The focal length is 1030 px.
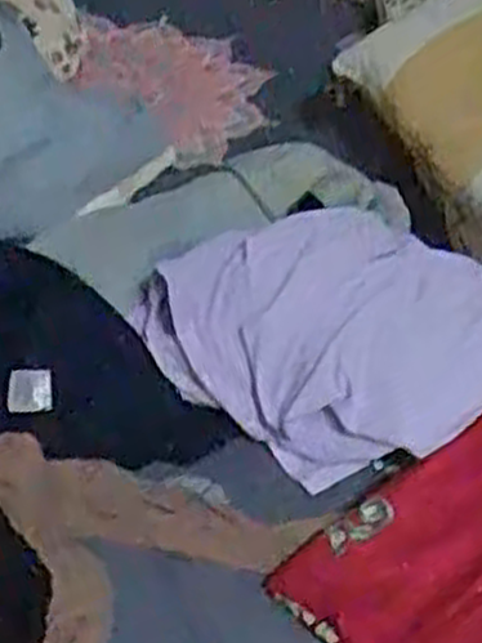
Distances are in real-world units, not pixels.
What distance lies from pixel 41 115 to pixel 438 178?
18.54 inches

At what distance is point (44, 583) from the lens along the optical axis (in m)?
0.689

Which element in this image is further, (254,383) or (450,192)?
(450,192)

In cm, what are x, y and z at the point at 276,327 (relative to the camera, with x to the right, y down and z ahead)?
(2.6, 0.5, 76.5)

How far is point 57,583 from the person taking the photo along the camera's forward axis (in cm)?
69.0

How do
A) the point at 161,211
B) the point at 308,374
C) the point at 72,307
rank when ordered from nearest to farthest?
1. the point at 308,374
2. the point at 72,307
3. the point at 161,211

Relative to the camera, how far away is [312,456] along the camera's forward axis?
758 millimetres

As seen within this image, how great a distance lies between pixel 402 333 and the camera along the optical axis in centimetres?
75.3

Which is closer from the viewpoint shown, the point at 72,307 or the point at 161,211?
the point at 72,307

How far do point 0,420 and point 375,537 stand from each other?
0.286 m

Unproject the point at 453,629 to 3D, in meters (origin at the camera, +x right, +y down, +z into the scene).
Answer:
(0.140, 0.203, 0.658)

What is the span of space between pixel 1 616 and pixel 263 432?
9.18 inches

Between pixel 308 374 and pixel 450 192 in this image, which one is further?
pixel 450 192

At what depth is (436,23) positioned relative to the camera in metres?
0.969

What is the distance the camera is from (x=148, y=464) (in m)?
0.777

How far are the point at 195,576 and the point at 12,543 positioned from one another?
0.127 metres

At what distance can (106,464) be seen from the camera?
2.529 feet

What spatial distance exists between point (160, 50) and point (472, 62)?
1.483 ft

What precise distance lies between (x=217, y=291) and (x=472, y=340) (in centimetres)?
19.4

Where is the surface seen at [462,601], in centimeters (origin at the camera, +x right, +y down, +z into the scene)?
(14.8, 18.7, 66.9)

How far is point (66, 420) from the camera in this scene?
785 millimetres

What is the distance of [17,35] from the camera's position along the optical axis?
117.0cm

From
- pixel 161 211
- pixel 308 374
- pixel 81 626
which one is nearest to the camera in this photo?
pixel 81 626
